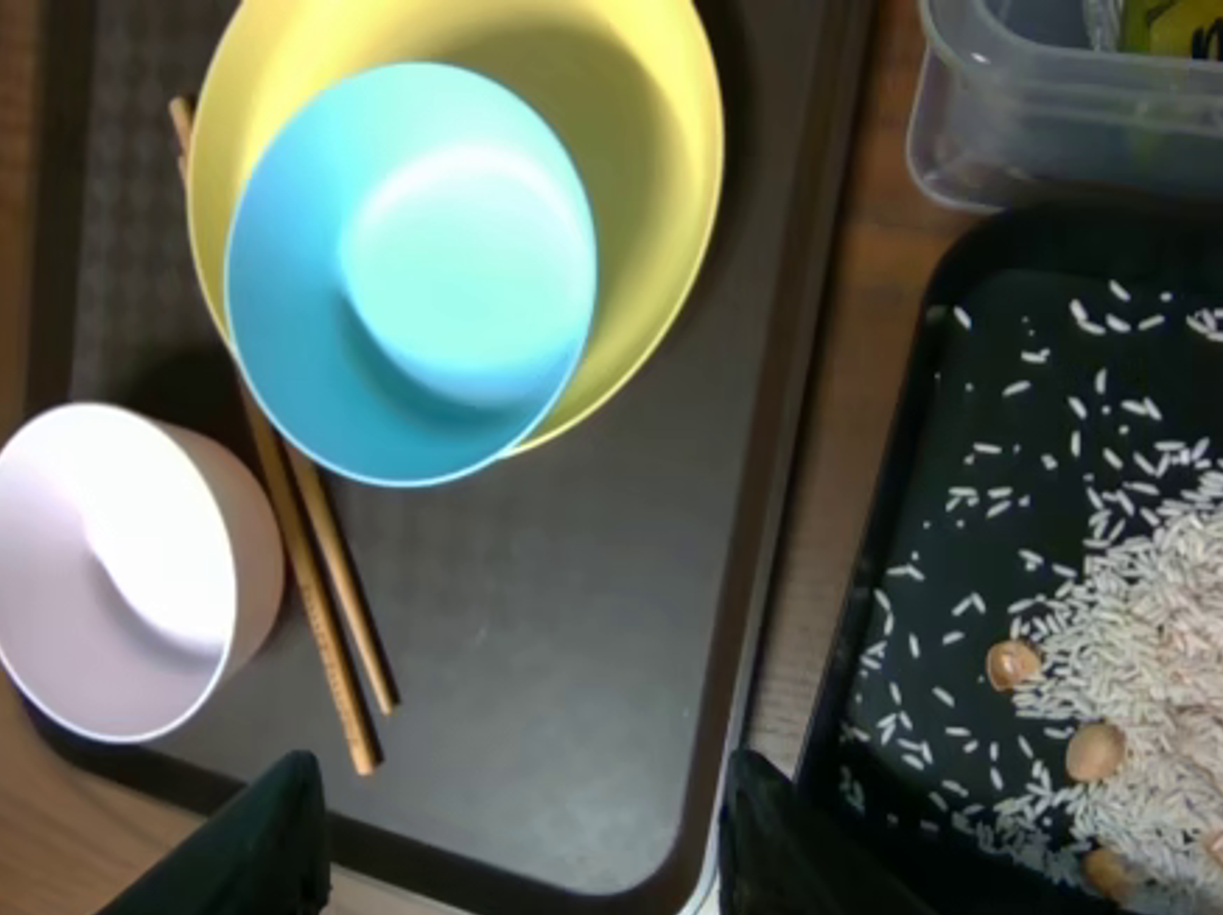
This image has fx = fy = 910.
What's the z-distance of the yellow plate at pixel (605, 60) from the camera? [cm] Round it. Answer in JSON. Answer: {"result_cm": 28}
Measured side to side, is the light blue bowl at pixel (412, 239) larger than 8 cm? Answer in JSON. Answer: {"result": true}
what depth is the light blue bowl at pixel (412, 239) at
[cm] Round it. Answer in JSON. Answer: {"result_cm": 31}
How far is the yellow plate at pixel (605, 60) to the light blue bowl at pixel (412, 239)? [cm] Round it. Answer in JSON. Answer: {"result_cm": 8}
